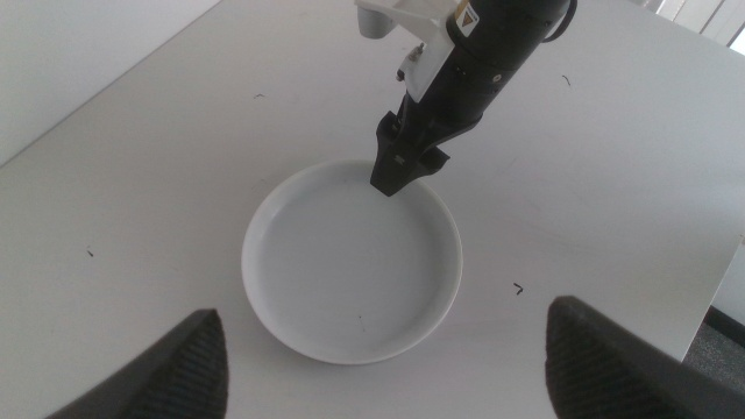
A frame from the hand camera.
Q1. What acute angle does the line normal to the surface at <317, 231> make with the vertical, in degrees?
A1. 1

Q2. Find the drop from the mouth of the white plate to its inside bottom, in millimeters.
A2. 19

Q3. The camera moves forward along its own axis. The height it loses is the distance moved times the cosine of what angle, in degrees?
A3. 31

